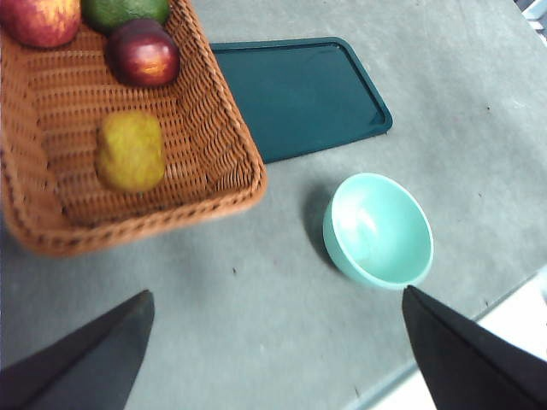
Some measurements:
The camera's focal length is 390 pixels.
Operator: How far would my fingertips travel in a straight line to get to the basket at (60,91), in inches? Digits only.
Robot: 13.3
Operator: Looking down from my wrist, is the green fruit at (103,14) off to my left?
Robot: Yes
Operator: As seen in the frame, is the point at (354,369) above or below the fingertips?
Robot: Below
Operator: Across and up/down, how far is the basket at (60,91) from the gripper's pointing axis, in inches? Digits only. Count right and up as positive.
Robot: (-8.0, 1.7)
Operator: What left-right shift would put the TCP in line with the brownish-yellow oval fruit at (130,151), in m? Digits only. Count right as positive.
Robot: -0.120
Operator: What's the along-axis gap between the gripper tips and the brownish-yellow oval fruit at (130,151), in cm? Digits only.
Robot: 20.0
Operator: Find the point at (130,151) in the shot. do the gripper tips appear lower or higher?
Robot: Lower
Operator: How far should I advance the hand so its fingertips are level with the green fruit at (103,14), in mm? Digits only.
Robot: 306
